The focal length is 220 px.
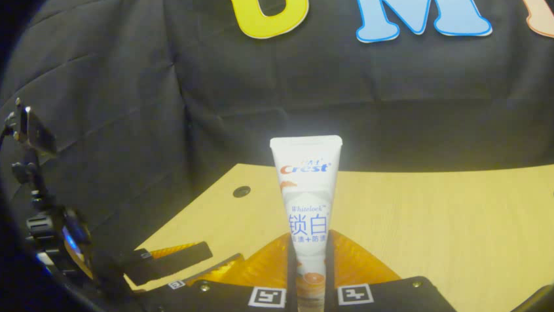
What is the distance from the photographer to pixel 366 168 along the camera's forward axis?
0.55 metres

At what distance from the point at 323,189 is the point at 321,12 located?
0.52 metres

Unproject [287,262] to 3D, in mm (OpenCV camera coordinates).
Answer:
(4, 67, 103)

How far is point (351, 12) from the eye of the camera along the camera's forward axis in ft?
1.20

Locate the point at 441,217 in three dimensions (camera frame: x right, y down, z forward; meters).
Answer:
(0.278, 0.131, 0.271)

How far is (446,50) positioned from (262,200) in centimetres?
57.3

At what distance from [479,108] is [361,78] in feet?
1.01

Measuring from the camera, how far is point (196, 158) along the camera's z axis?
0.90 meters

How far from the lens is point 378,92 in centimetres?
43.5

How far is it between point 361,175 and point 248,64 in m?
0.48

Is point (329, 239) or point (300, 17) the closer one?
point (329, 239)

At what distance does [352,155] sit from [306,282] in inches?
19.12

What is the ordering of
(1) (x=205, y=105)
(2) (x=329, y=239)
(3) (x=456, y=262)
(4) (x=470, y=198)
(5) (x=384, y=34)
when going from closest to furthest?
1. (2) (x=329, y=239)
2. (3) (x=456, y=262)
3. (4) (x=470, y=198)
4. (5) (x=384, y=34)
5. (1) (x=205, y=105)

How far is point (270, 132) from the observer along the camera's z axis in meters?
0.66

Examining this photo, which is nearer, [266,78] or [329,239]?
[329,239]

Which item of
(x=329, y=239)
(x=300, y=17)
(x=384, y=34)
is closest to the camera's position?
(x=329, y=239)

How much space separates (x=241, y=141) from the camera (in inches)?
29.16

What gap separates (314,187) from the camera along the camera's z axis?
0.360ft

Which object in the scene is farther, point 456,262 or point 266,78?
point 266,78

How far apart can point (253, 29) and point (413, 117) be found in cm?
51.8

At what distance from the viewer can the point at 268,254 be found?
0.367 ft

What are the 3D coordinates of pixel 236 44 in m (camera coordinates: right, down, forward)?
(-0.139, -0.386, 0.560)

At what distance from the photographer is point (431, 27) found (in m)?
0.28
